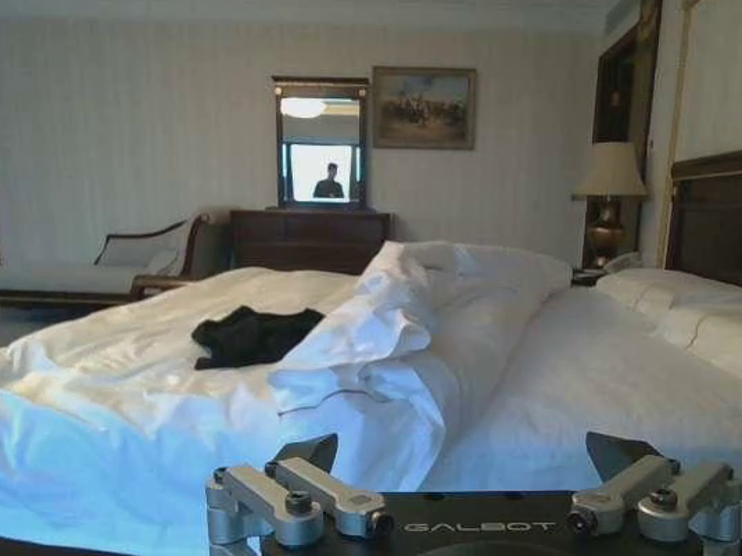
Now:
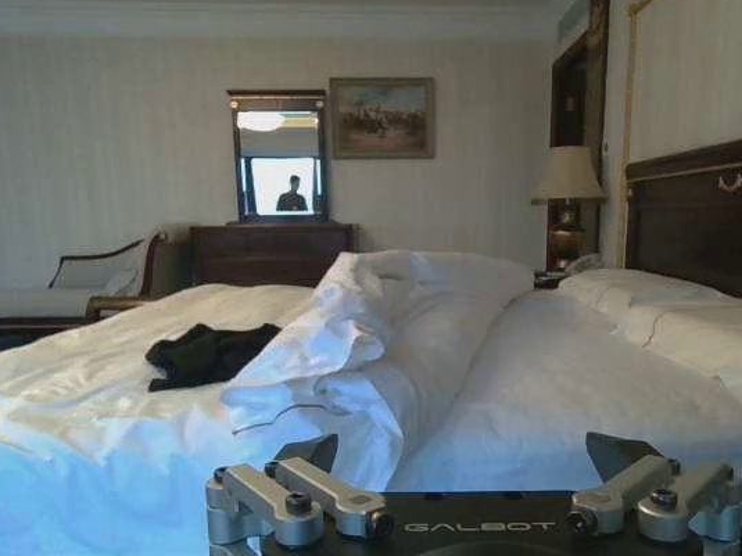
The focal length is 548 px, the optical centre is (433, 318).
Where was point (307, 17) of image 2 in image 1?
[353, 4]
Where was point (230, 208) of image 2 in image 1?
[271, 193]
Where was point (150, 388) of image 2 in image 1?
[197, 367]
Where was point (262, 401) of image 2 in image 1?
[308, 385]
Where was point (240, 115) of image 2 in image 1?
[284, 102]
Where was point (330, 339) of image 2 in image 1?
[377, 326]
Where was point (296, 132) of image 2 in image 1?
[337, 119]
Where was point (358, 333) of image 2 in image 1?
[405, 322]
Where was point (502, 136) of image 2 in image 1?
[544, 130]
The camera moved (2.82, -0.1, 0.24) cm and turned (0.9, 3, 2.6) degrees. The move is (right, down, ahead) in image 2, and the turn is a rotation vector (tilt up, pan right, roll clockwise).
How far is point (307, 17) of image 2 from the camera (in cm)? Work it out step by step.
Match in image 1: (353, 4)
Lens distortion: small
With the camera's turn undone = (353, 4) rotated by (-0.9, -3, -2.6) degrees = (310, 17)
Parallax in x = 310 − 307 = 3 px, too small to triangulate
Estimated depth ≈ 404.4 cm
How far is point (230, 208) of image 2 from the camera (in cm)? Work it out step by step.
Match in image 1: (271, 193)
Lens distortion: small
With the camera's turn undone = (271, 193) rotated by (-0.9, -3, -2.6) degrees = (234, 208)
Parallax in x = 234 − 230 = 4 px, too small to triangulate
Estimated depth ≈ 427.4 cm
